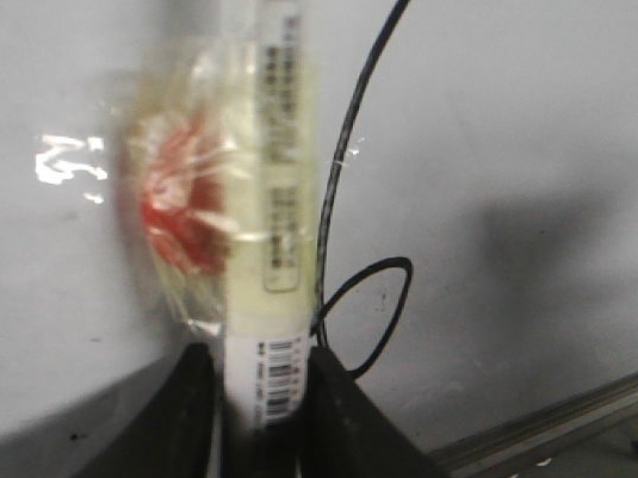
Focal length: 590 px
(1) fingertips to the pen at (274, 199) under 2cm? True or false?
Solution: false
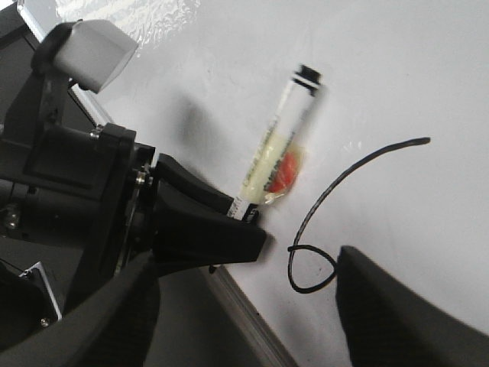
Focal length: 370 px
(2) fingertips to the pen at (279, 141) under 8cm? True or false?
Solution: false
